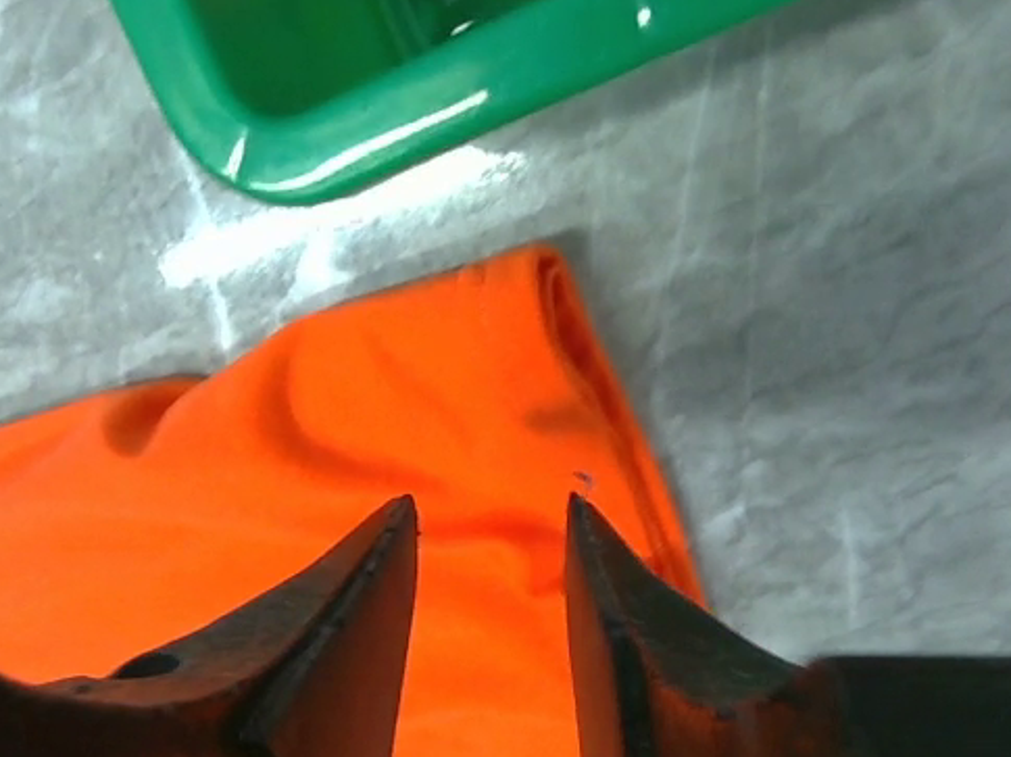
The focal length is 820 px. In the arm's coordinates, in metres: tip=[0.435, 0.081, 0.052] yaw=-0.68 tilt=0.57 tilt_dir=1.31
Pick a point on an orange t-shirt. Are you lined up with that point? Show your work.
Orange t-shirt: pixel (53, 547)
Where the gripper would land: (524, 465)
Offset right in the image: about -0.116 m
Offset up in the image: about -0.031 m
Image right, in the arm's axes = (cos(yaw), sin(yaw)) = (cos(-0.68), sin(-0.68)) = (0.778, -0.629)
Image up, in the arm's axes = (-sin(yaw), cos(yaw)) = (0.629, 0.778)
Move = offset right * image right + offset up * image up = -0.116 * (0.778, -0.629) + (-0.031) * (0.629, 0.778) = (-0.110, 0.049) m
Target = tip + move = (0.435, 0.081) + (-0.110, 0.049) = (0.325, 0.130) m
Distance to move = sqrt((-0.110)^2 + 0.049^2) = 0.120 m
Lined up (within 0.02 m)? 0.120 >= 0.02, so no
